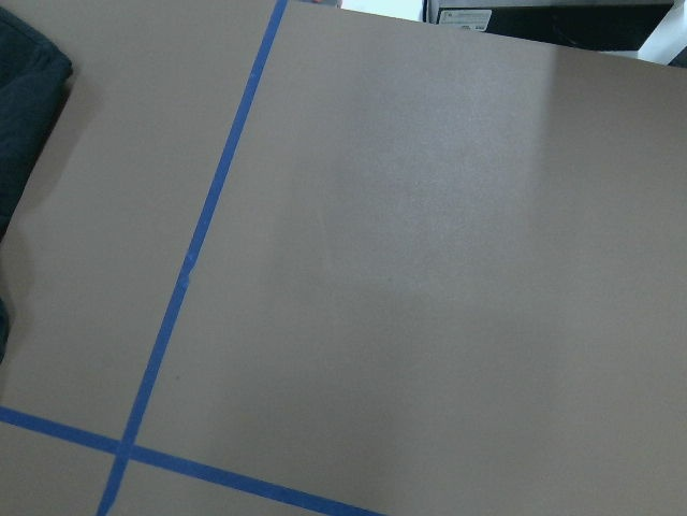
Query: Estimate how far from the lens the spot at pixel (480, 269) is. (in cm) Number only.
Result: 38.2
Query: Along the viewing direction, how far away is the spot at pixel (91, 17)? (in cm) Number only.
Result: 46.3
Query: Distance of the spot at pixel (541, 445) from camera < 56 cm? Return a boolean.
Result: True
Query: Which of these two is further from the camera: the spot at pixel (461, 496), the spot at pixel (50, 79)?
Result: spot at pixel (50, 79)
